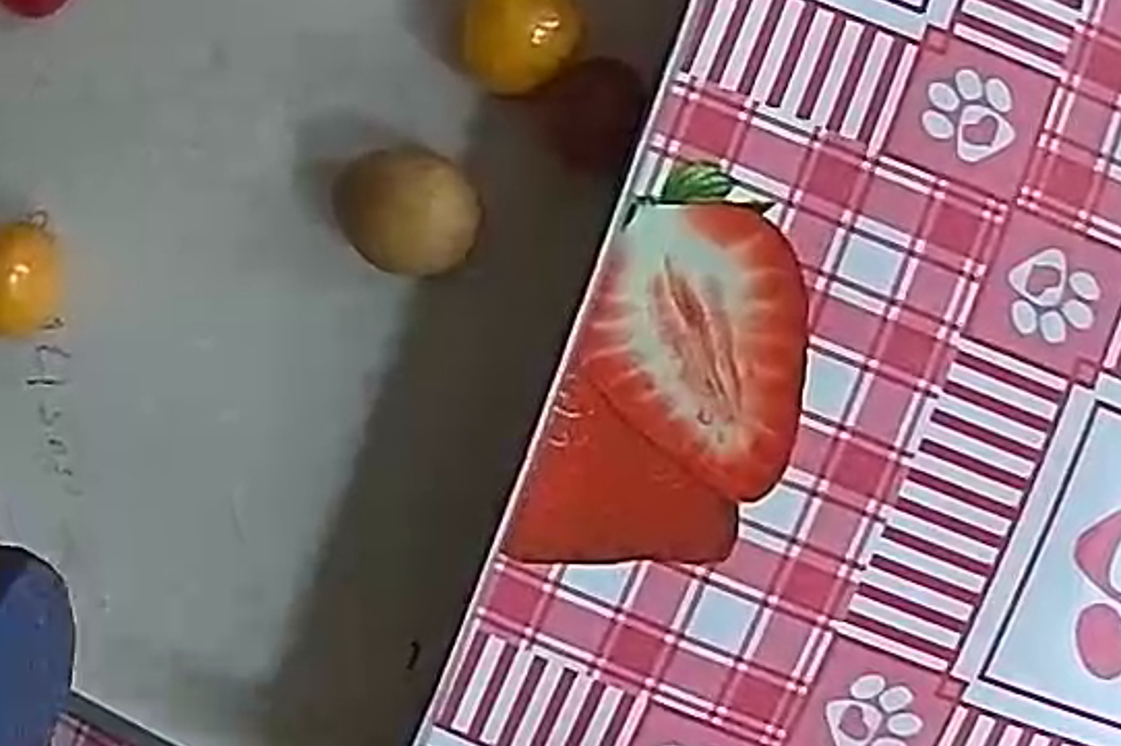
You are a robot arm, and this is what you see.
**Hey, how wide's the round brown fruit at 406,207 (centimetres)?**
2.8 cm.

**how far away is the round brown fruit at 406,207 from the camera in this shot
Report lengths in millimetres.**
237 mm.

